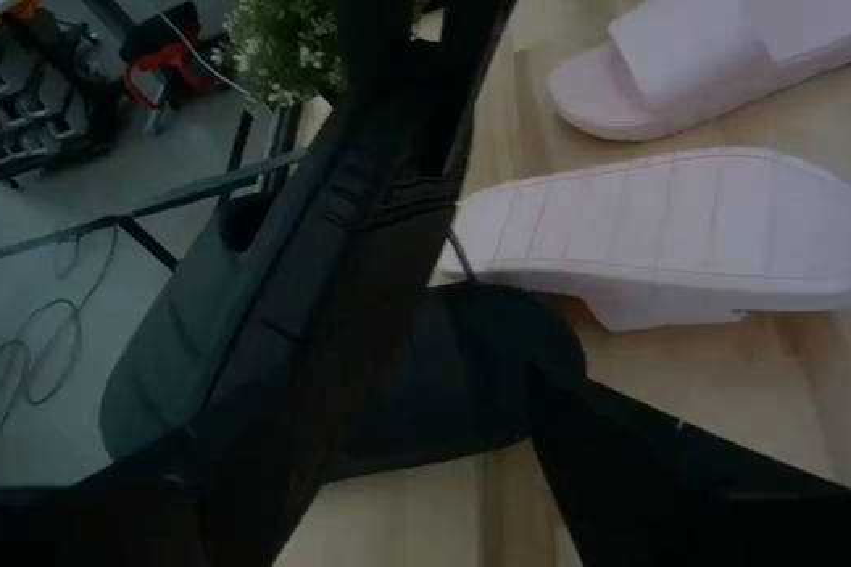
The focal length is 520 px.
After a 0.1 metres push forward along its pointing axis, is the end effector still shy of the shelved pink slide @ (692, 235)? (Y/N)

Y

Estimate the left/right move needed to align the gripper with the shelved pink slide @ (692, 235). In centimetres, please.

Approximately 16 centimetres right.

